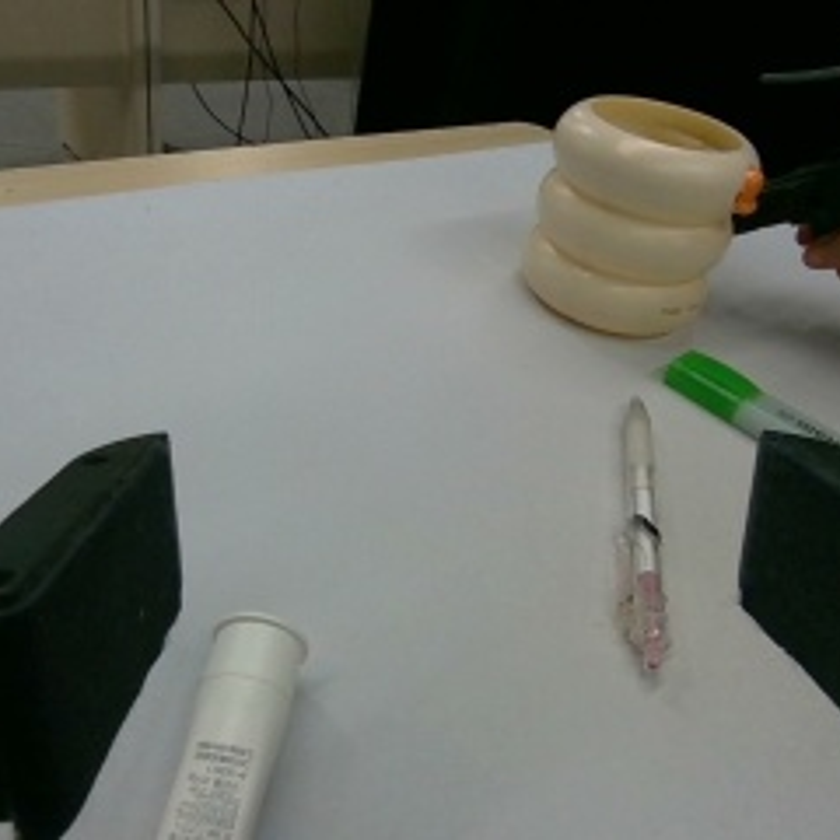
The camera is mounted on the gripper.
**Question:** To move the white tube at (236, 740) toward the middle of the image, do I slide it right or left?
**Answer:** Right

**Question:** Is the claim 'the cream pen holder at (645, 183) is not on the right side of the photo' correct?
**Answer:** No

